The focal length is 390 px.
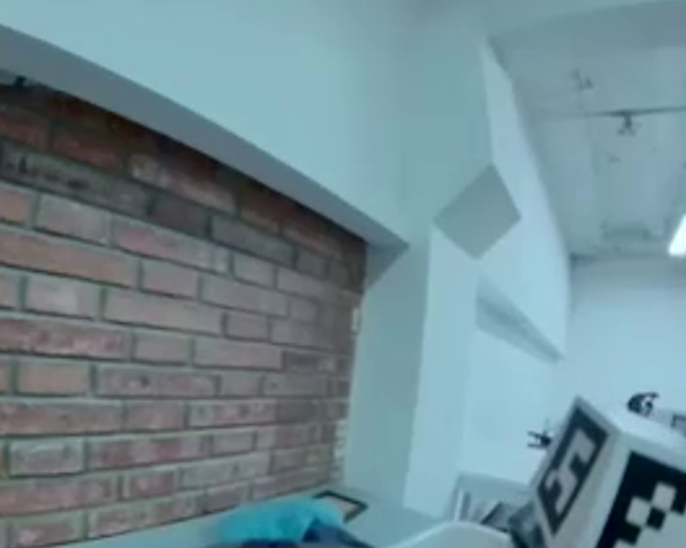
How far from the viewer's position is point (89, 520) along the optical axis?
44.6cm

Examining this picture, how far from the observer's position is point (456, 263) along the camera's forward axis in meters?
1.212

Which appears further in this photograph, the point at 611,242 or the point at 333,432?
the point at 611,242

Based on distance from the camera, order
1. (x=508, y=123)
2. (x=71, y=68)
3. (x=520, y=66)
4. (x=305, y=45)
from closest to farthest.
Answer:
(x=71, y=68)
(x=305, y=45)
(x=508, y=123)
(x=520, y=66)

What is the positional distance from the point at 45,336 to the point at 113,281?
136 millimetres

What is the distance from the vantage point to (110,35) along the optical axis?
0.427 meters

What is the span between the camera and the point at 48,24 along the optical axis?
1.174 ft

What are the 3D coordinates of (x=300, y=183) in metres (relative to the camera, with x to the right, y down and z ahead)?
(-0.080, -0.178, 0.766)

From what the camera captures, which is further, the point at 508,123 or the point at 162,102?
the point at 508,123

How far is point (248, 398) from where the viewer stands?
0.755 metres

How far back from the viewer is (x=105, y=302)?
525 millimetres

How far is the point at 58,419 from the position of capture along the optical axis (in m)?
0.438

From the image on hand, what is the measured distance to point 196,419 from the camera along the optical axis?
2.109 ft

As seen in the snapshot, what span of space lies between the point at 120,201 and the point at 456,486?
1312mm

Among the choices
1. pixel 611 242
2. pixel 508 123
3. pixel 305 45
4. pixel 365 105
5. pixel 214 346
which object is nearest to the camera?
pixel 214 346

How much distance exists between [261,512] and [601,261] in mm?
6008

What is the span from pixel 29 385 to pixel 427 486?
103.8 cm

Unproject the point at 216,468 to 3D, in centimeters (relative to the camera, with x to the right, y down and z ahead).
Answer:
(-24.0, 38.0, 67.1)

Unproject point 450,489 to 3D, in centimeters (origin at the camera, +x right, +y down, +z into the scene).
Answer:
(38.7, 70.3, 118.9)

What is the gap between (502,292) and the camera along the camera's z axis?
191.4 centimetres

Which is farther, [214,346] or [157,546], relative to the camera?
[214,346]

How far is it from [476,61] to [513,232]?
1.275m

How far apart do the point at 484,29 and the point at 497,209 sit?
0.593 metres
